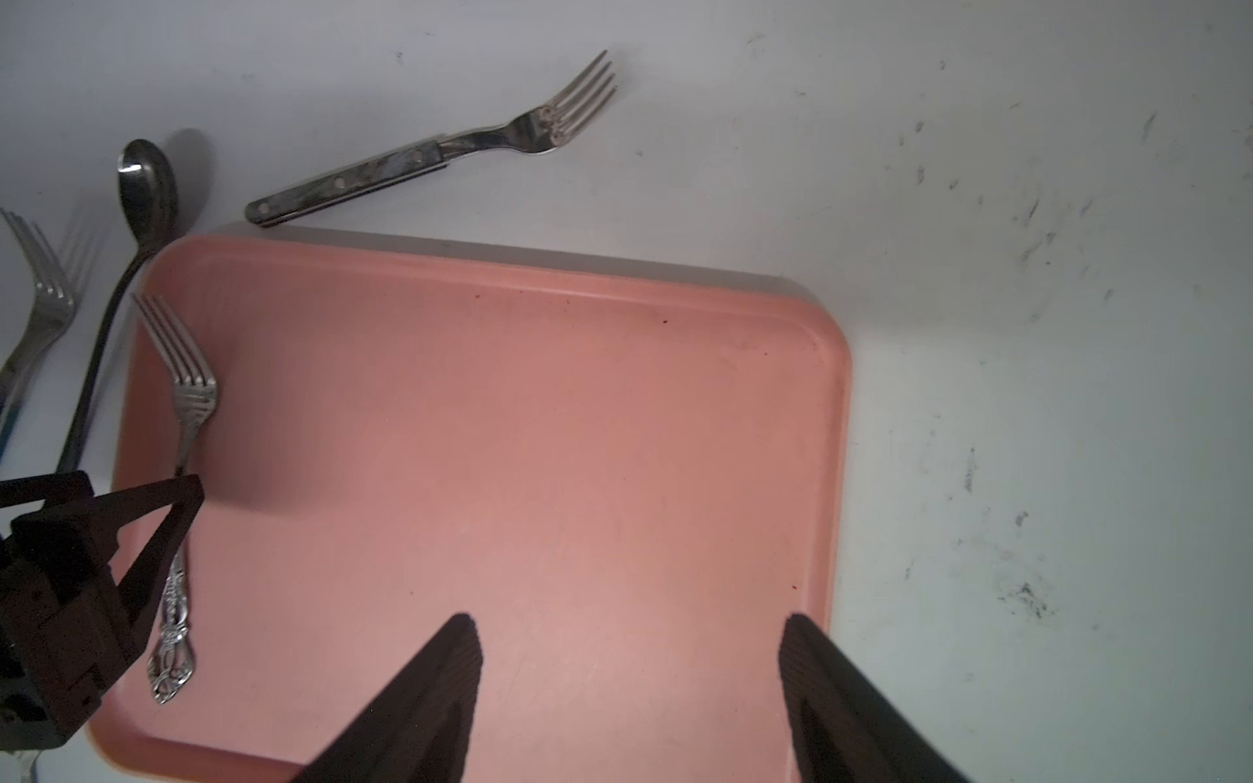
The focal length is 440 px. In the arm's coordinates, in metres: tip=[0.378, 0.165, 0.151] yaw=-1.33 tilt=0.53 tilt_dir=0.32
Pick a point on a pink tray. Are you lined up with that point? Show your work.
Pink tray: pixel (550, 452)
Spot straight below the gripper: (640, 508)
Offset right in the picture ≈ -0.049 m
Offset up in the picture ≈ 0.026 m
Picture right, in the arm's axes = (cos(yaw), sin(yaw)) = (cos(-1.33), sin(-1.33)) = (0.238, -0.971)
Picture up, in the arm's axes = (-sin(yaw), cos(yaw)) = (0.971, 0.238)
Move = offset right * picture right + offset up * picture up = -0.049 * (0.238, -0.971) + 0.026 * (0.971, 0.238) = (0.014, 0.054) m
Goal = tip + move = (0.378, 0.165) + (0.014, 0.054) = (0.392, 0.219) m
Distance to move = sqrt(0.014^2 + 0.054^2) = 0.056 m
Lined up (within 0.02 m)? 0.056 >= 0.02, so no
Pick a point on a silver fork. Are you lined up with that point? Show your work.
Silver fork: pixel (537, 132)
Spot straight below the gripper: (640, 508)
Offset right in the picture ≈ -0.058 m
Offset up in the picture ≈ 0.191 m
Picture right, in the arm's axes = (cos(yaw), sin(yaw)) = (cos(-1.33), sin(-1.33)) = (0.238, -0.971)
Picture up, in the arm's axes = (-sin(yaw), cos(yaw)) = (0.971, 0.238)
Move = offset right * picture right + offset up * picture up = -0.058 * (0.238, -0.971) + 0.191 * (0.971, 0.238) = (0.172, 0.102) m
Goal = tip + move = (0.378, 0.165) + (0.172, 0.102) = (0.550, 0.267) m
Distance to move = sqrt(0.172^2 + 0.102^2) = 0.200 m
Lined up (within 0.02 m)? 0.200 >= 0.02, so no
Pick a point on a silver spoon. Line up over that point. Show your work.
Silver spoon: pixel (145, 172)
Spot straight below the gripper: (640, 508)
Offset right in the picture ≈ -0.270 m
Offset up in the picture ≈ 0.167 m
Picture right, in the arm's axes = (cos(yaw), sin(yaw)) = (cos(-1.33), sin(-1.33)) = (0.238, -0.971)
Picture up, in the arm's axes = (-sin(yaw), cos(yaw)) = (0.971, 0.238)
Move = offset right * picture right + offset up * picture up = -0.270 * (0.238, -0.971) + 0.167 * (0.971, 0.238) = (0.098, 0.302) m
Goal = tip + move = (0.378, 0.165) + (0.098, 0.302) = (0.476, 0.467) m
Distance to move = sqrt(0.098^2 + 0.302^2) = 0.318 m
Lined up already (within 0.02 m)? 0.318 >= 0.02, so no
